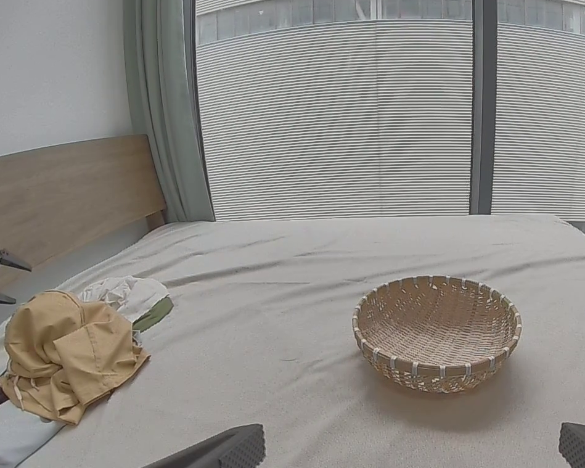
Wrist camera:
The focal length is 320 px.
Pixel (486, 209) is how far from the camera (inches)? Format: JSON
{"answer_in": 50.0}

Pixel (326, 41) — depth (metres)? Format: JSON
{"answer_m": 1.423}

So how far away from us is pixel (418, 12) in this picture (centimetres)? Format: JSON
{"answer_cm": 125.9}

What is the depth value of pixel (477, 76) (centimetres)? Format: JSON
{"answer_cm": 119.1}

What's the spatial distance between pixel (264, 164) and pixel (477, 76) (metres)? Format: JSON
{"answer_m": 1.094}

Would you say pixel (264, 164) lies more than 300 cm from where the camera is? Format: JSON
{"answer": false}

